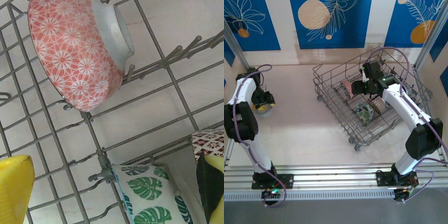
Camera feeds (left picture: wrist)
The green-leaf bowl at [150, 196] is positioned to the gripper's right.
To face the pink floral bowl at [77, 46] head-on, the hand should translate 2.9 centimeters left and 2.2 centimeters up.
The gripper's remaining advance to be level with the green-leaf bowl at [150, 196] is 4.6 centimeters.
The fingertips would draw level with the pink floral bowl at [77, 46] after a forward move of 9.2 centimeters.
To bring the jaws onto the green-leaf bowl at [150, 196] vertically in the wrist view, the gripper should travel 7.9 centimeters down.
